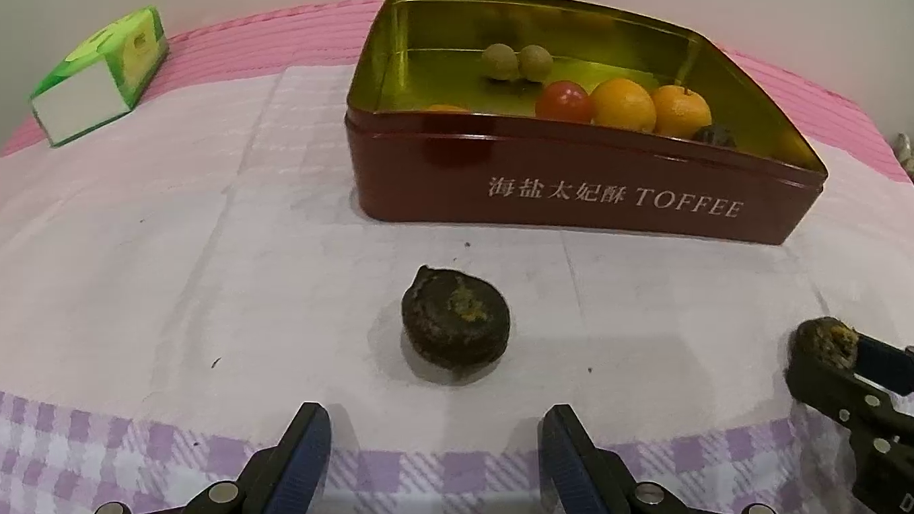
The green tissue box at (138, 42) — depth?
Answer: Looks like 23.5 cm.
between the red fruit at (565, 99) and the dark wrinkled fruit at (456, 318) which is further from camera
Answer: The red fruit is the more distant one.
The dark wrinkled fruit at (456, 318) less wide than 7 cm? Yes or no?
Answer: yes
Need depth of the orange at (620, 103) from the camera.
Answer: 17.9 cm from the camera.
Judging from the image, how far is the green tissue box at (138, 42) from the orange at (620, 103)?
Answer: 37.7 cm
